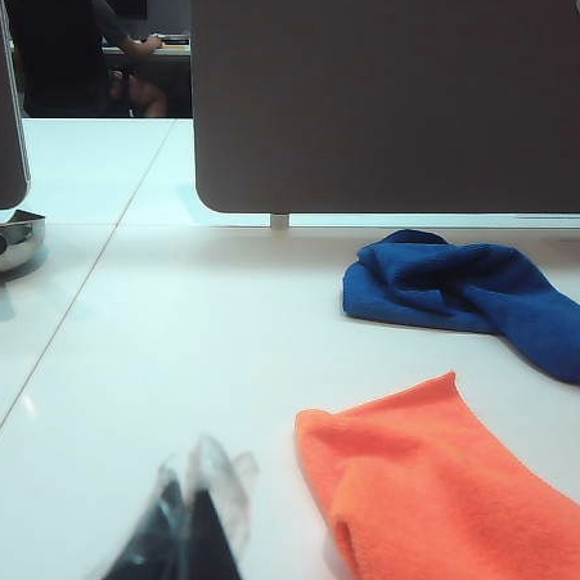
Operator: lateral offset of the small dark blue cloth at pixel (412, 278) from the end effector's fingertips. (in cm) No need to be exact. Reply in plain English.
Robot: The lateral move that lines the hand up with the small dark blue cloth at pixel (412, 278) is 15 cm right.
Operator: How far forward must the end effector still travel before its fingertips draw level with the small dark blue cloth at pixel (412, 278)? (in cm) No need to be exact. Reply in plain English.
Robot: Ignoring sideways offset, the small dark blue cloth at pixel (412, 278) is ahead of the fingertips along the gripper's pointing direction by 38 cm.
